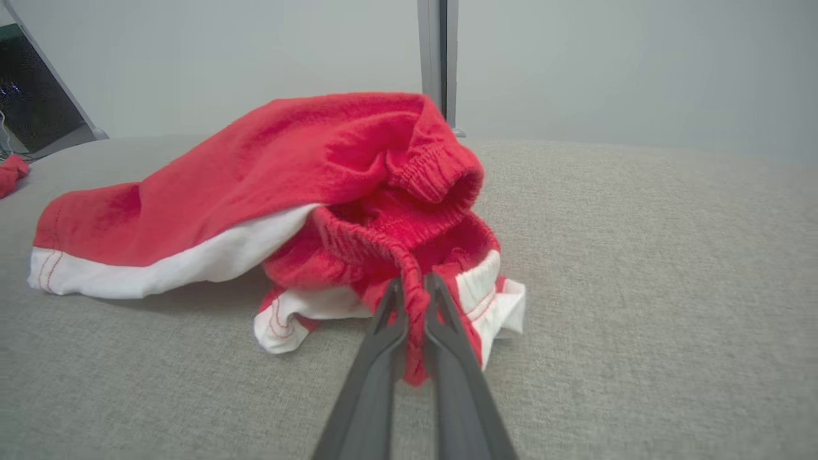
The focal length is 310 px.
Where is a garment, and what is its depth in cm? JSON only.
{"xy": [324, 190], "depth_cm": 12.2}
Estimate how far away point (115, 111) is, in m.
0.832
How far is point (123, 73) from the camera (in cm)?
74.3
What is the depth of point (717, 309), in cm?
15.9
